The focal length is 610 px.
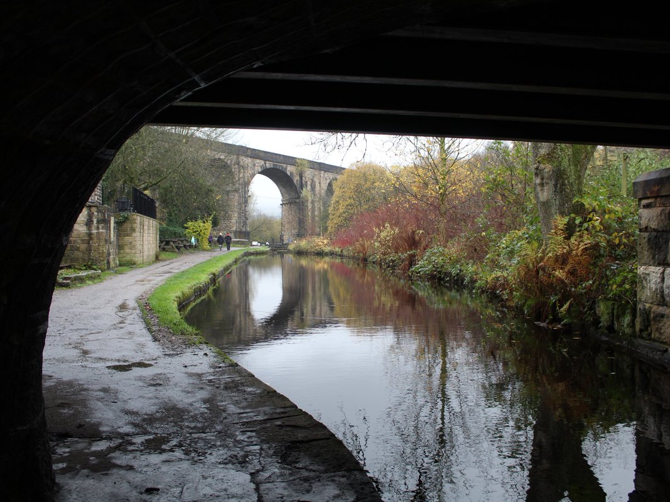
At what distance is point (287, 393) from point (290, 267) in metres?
18.9

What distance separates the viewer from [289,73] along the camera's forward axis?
12.5 feet

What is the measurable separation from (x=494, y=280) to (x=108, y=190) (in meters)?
15.1

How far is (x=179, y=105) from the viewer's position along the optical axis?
16.4 feet

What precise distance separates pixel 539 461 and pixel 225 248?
3714cm

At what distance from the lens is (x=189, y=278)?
45.8ft

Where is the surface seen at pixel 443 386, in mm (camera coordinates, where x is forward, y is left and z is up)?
(5696, -1015, -1263)

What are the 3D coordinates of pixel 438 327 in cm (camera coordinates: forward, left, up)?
(875, -149, -109)

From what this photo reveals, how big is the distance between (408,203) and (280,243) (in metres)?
32.7

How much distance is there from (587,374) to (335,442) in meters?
3.79

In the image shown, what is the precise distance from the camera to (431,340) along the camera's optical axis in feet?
25.8

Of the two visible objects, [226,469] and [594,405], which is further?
[594,405]

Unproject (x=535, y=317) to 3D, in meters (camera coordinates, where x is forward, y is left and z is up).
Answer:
(9.23, -3.05, -1.01)

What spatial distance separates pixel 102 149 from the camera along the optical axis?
6.72 ft

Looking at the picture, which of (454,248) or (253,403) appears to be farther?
(454,248)

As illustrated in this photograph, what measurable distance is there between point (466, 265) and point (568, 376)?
7.83 metres

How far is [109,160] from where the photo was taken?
2.22 meters

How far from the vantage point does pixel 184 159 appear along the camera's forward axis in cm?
2409

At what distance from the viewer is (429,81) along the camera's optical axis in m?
3.91

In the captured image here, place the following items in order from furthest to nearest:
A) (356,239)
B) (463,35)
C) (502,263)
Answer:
(356,239)
(502,263)
(463,35)

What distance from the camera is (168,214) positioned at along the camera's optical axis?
30.9 m

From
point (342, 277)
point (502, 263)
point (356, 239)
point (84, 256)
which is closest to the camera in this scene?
point (502, 263)
